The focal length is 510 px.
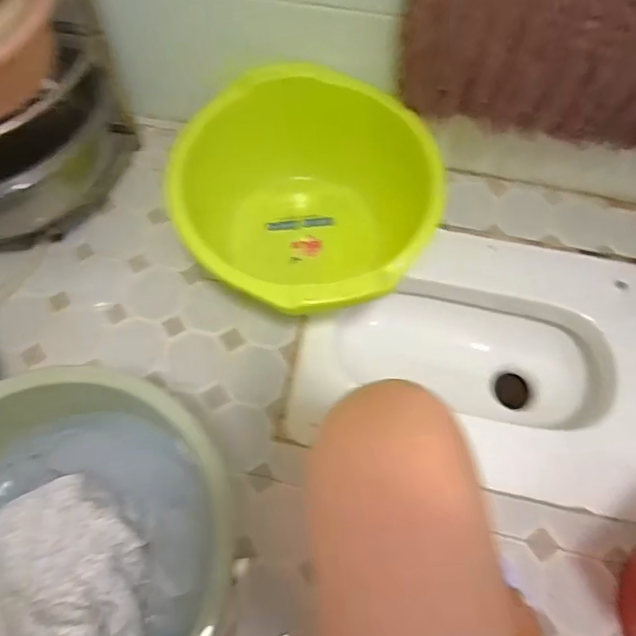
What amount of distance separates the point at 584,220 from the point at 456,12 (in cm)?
46.2

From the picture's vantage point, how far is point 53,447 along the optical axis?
0.548m

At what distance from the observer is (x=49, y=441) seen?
1.794 ft

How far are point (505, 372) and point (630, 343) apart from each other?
20.5 centimetres

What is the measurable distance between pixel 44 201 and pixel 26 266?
0.510 ft

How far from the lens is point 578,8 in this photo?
1.970ft

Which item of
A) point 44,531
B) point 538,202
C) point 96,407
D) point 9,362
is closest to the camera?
point 44,531

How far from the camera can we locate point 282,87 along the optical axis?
0.769 meters

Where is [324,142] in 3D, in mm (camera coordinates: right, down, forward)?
(9, -282, 819)

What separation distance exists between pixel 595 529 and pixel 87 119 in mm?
937

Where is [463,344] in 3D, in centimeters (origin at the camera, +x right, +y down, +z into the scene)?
(26.6, 4.9, 96.3)

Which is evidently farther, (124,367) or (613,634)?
(124,367)

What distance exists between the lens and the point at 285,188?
87.0 cm

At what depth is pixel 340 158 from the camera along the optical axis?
2.723 ft

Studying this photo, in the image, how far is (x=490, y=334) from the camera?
3.136ft

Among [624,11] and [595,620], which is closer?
[624,11]

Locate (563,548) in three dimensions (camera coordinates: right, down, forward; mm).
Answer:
(329, 309, 713)

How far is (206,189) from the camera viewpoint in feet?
2.820

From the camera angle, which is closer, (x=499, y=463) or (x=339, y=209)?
(x=499, y=463)

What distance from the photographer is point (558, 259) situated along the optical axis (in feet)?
3.018

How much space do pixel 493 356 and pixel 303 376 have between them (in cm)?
36.8

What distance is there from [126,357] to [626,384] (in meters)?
0.780

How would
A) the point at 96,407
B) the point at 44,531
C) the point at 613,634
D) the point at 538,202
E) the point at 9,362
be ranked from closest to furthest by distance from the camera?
the point at 44,531, the point at 96,407, the point at 613,634, the point at 9,362, the point at 538,202
